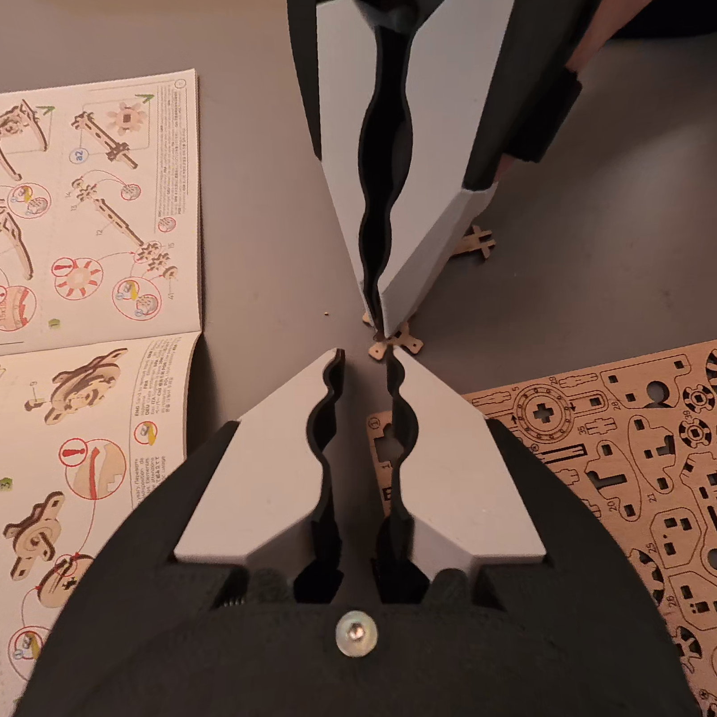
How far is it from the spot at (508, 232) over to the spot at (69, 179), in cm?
22.1 cm
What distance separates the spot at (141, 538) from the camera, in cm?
6.6 cm
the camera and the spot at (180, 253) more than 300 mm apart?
no
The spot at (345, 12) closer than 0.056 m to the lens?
no
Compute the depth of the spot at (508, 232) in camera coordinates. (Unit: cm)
17.5 cm
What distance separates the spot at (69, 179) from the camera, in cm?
19.3 cm
